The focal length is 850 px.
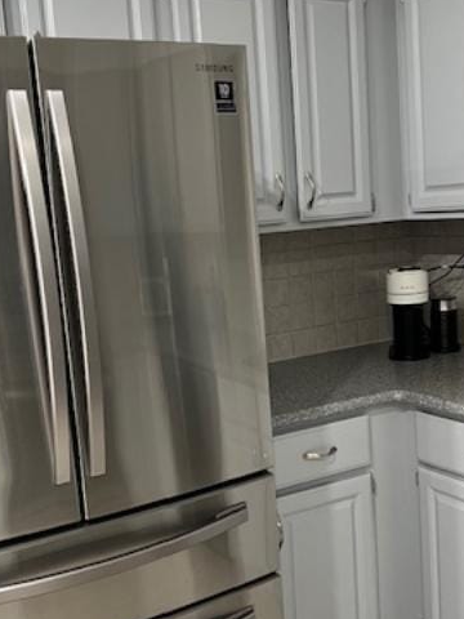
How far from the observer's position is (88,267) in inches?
62.7

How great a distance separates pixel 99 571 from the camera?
1.66 meters

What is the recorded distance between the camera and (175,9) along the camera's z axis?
2.34m

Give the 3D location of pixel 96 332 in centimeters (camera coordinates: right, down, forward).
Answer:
(-26, 4, 161)

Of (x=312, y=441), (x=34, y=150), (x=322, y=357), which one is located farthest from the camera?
(x=322, y=357)

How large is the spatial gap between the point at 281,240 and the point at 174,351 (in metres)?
1.30

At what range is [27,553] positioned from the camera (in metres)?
1.61

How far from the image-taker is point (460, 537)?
2395 mm

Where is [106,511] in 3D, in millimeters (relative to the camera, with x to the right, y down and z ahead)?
(-251, 403, 1680)

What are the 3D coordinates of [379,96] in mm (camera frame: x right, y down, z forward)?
(471, -679, 2731)

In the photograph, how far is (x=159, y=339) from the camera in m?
1.71

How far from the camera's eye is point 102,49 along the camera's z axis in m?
1.61

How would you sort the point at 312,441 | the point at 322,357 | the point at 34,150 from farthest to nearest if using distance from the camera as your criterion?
the point at 322,357 > the point at 312,441 > the point at 34,150

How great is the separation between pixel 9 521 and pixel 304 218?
1.38 meters

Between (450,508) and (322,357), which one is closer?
(450,508)

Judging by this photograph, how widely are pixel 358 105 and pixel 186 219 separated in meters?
1.17

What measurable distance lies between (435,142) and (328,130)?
339 millimetres

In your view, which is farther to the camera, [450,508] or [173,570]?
[450,508]

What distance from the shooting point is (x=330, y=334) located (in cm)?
310

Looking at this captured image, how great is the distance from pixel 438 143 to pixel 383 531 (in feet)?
3.94

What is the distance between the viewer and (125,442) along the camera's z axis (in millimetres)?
1691

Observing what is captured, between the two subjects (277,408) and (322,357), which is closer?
(277,408)

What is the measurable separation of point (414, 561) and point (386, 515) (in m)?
0.19
